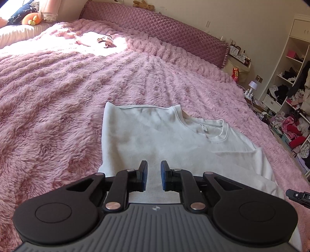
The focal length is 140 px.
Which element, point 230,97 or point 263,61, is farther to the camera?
point 263,61

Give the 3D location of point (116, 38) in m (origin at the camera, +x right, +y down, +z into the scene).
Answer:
(-0.374, -0.876, 1.144)

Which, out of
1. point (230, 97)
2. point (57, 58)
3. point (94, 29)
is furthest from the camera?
point (94, 29)

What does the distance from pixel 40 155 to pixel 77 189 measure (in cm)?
13.4

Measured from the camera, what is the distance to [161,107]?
0.391 meters

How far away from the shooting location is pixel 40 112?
8.19 inches

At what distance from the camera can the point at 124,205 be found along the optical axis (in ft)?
0.199

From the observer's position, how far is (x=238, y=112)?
2.340 feet

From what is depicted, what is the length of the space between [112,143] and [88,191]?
15.6cm

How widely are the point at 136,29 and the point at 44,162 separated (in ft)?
5.832

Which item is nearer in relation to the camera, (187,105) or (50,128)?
(50,128)

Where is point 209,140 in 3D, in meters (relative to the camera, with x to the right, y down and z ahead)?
(0.136, 0.027, 0.344)

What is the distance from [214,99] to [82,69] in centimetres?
59.2

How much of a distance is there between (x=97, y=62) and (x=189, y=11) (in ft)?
5.826

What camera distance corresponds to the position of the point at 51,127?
191 mm

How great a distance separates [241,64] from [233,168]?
2002 millimetres

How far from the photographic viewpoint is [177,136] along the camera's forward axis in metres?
0.311

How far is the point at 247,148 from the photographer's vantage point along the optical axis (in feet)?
1.272

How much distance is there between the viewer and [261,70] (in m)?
1.847

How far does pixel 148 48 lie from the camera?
1198 mm

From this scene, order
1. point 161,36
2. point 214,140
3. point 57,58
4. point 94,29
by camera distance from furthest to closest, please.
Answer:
point 161,36, point 94,29, point 57,58, point 214,140

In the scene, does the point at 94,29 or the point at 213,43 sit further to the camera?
the point at 213,43

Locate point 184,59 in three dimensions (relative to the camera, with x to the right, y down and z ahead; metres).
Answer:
(0.296, -0.702, 1.305)
